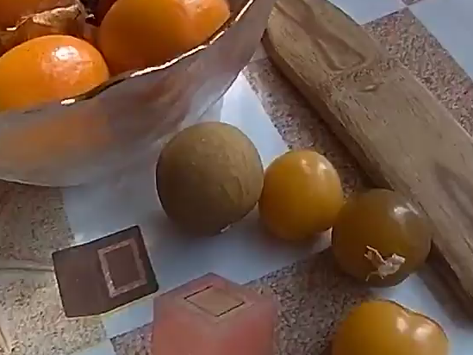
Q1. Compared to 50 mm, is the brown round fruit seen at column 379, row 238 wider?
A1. Nope

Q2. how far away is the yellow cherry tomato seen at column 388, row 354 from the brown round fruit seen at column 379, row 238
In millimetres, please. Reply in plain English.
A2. Roughly 26 mm.

